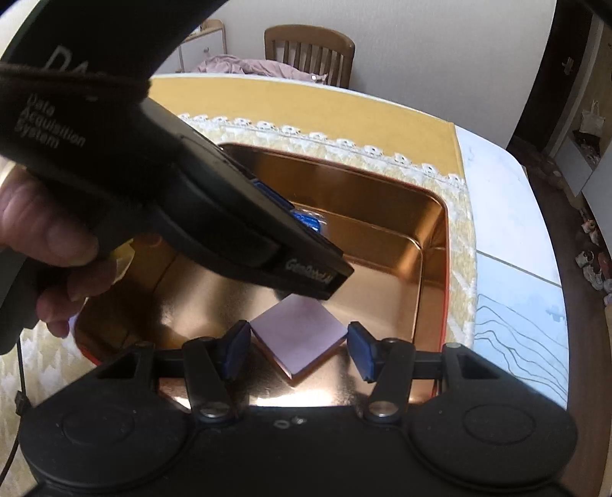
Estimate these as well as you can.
Prompt: From the camera's point of view, which is nearer: the point at column 272, row 362 or the point at column 502, row 315?
Response: The point at column 272, row 362.

Prompt: Determine the additional camera distance of the point at column 356, row 54 over the point at column 407, row 322.
Response: 0.692 m.

Prompt: How far back from the lens is the point at column 310, row 308?
Response: 0.153 m.

